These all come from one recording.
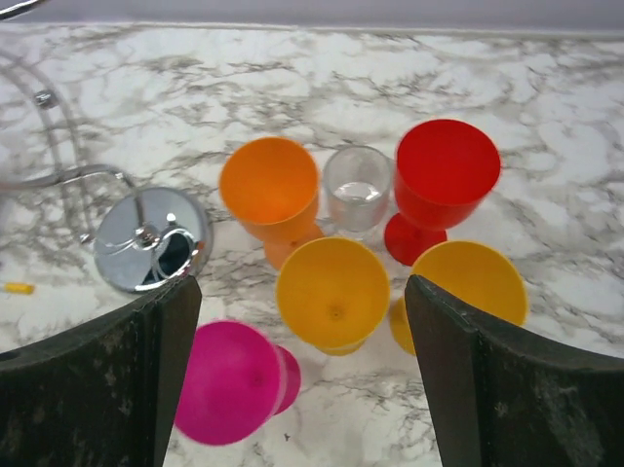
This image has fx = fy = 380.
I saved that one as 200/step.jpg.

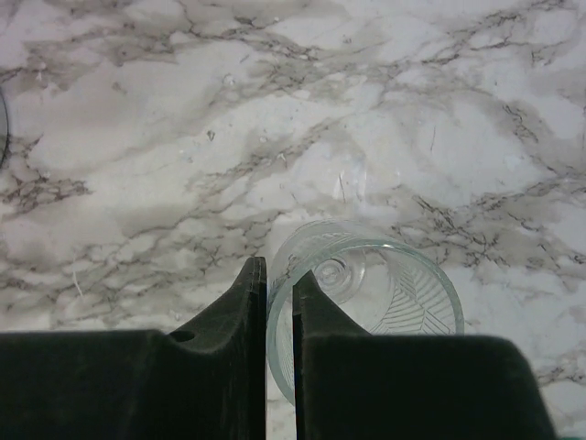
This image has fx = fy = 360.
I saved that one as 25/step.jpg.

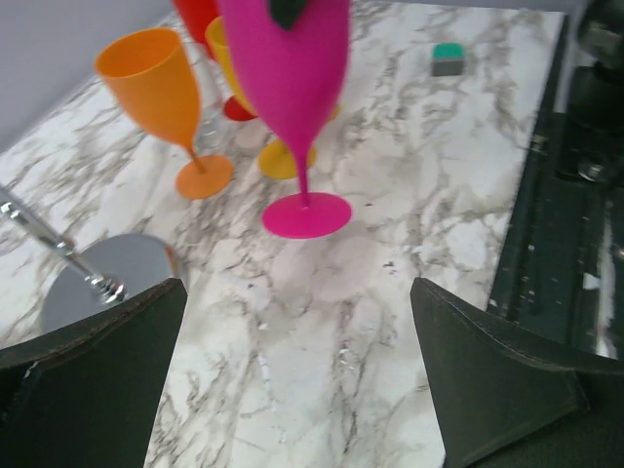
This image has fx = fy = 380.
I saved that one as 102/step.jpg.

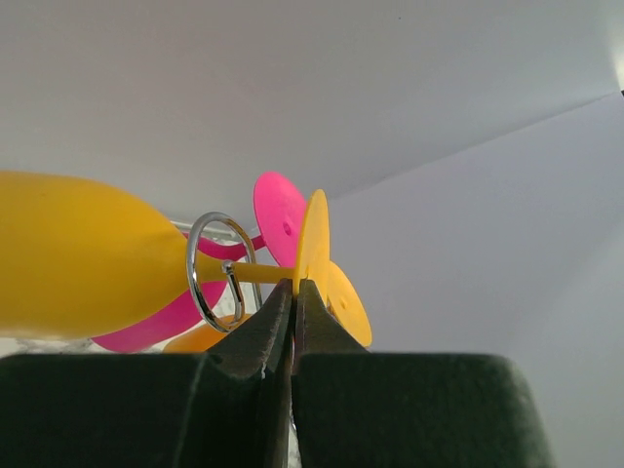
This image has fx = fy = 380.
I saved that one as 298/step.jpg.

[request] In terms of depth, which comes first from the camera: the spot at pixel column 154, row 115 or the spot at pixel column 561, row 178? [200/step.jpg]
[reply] I'd say the spot at pixel column 561, row 178.
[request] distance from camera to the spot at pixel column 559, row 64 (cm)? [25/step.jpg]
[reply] 28.8 cm from the camera.
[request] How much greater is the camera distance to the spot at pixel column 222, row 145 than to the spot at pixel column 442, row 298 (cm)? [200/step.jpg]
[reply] By about 41.7 cm.
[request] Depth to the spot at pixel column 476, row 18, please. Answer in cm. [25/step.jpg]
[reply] It's roughly 28.4 cm from the lens.
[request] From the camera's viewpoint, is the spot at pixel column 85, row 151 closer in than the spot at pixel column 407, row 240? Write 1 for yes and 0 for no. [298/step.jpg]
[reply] 1
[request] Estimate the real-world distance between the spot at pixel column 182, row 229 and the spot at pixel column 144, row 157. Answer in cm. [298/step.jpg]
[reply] Close to 30.1 cm.
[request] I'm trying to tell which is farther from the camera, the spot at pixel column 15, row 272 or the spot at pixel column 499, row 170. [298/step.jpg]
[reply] The spot at pixel column 499, row 170 lies farther out.
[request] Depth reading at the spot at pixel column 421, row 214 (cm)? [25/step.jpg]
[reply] I'd say 29.1 cm.
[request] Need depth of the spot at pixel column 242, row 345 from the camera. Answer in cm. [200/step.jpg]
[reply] It's roughly 31.3 cm from the lens.
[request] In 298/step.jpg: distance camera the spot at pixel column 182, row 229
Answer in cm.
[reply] The depth is 77.1 cm.
